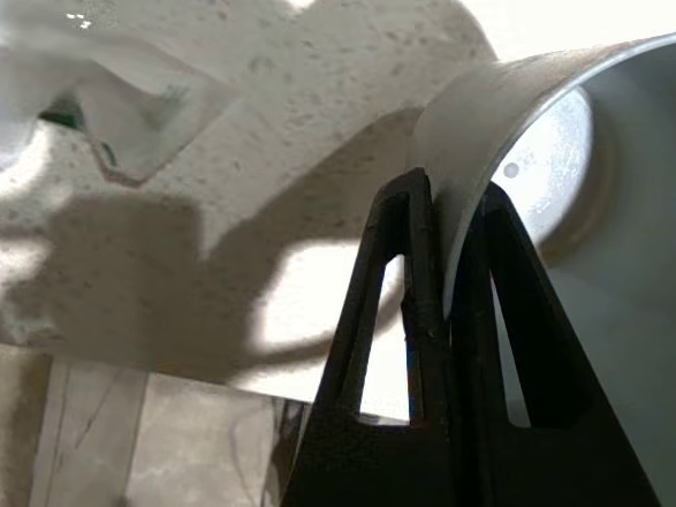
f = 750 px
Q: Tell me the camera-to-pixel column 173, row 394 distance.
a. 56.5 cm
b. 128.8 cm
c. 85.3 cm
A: b
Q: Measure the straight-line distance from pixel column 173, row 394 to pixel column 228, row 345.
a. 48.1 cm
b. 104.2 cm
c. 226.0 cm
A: b
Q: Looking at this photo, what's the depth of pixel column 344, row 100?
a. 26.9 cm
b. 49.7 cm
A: a
